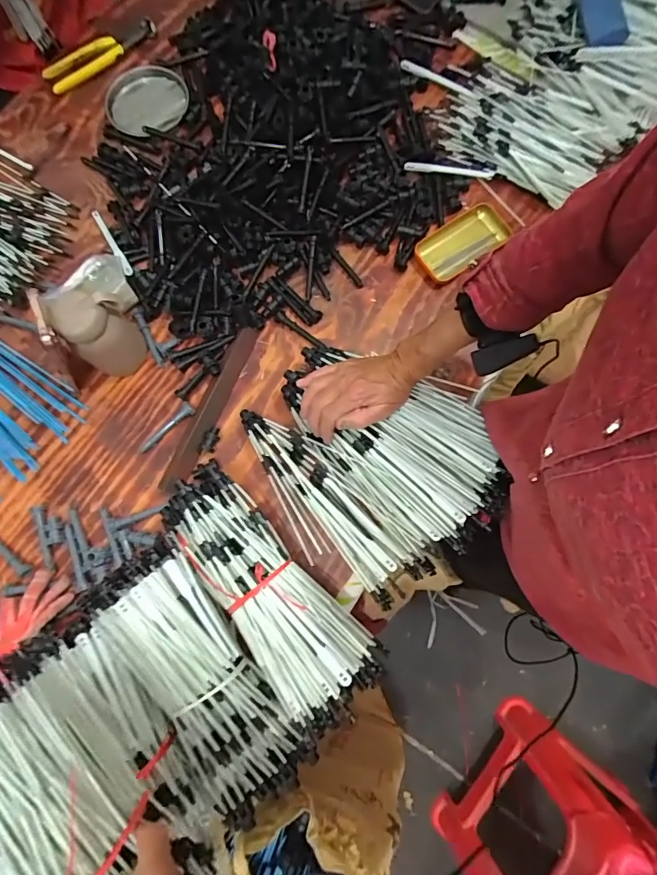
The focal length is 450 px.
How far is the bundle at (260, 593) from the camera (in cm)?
55.4
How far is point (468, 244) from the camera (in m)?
0.698
